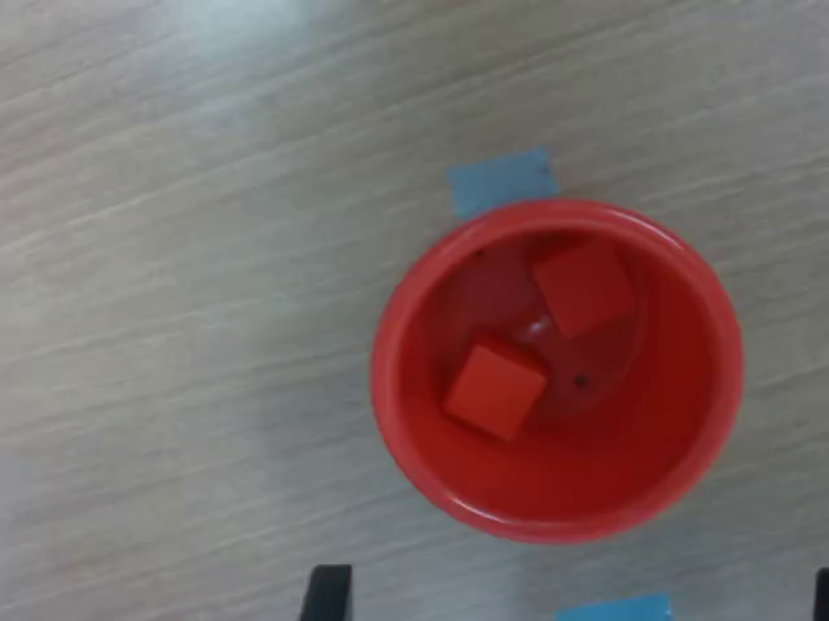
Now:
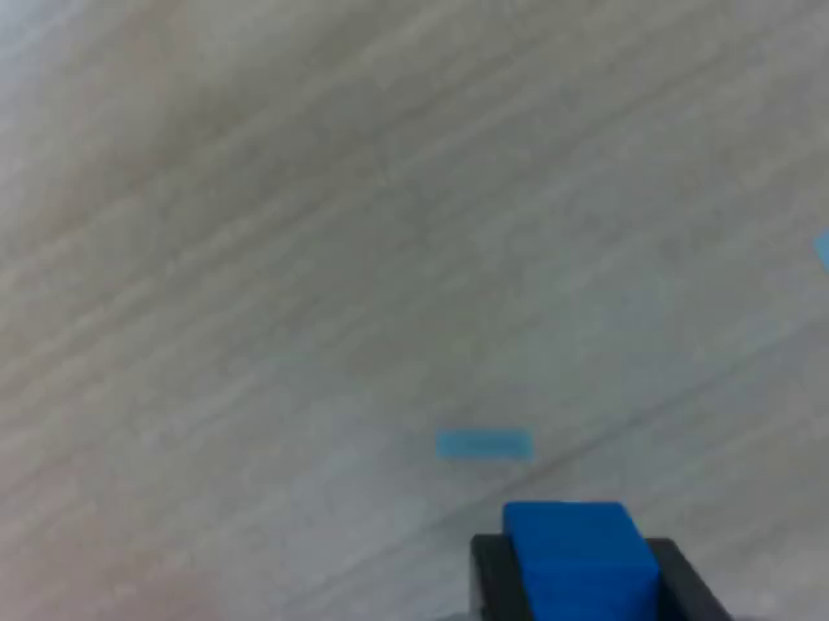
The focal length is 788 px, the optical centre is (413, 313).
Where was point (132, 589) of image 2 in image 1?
[703, 112]
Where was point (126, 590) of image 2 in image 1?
[698, 112]
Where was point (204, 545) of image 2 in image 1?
[769, 90]
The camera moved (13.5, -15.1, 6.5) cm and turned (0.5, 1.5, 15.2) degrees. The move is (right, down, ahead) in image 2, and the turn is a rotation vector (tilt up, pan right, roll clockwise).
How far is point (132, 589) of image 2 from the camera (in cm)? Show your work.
Same point in image 1: (703, 112)
Lens distortion: small
Without the rotation = (703, 112) rotated by (-0.5, -1.5, -15.2) degrees = (618, 55)
Disparity in y = 55 - 589 = -534 px
Pixels from centre = 55 - 313 = -258 px
Depth = (focal length * move down - pixels from centre * move ahead) / disparity = (788 * (-15.1) - (-258) * 6.5) / (-534) = (-11898.8 - (-1677)) / (-534) = -10221.8 / (-534) = 19.1 cm
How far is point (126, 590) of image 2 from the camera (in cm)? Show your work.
Same point in image 1: (698, 112)
Lens distortion: small
Without the rotation = (698, 112) rotated by (-0.5, -1.5, -15.2) degrees = (614, 57)
Disparity in y = 57 - 590 = -533 px
Pixels from centre = 57 - 313 = -256 px
Depth = (focal length * move down - pixels from centre * move ahead) / disparity = (788 * (-15.1) - (-256) * 6.5) / (-533) = (-11898.8 - (-1664)) / (-533) = -10234.8 / (-533) = 19.2 cm
